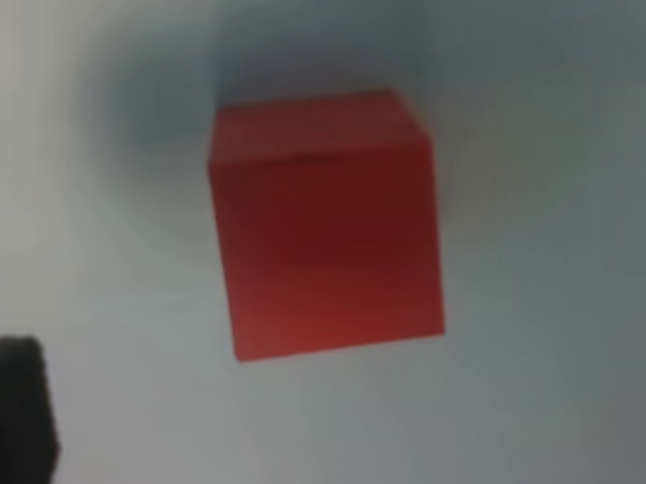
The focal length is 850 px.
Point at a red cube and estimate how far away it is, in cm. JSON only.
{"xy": [326, 223], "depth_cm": 15.4}
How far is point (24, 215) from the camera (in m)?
0.191
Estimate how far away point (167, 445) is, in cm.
20.8
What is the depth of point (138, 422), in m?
0.206
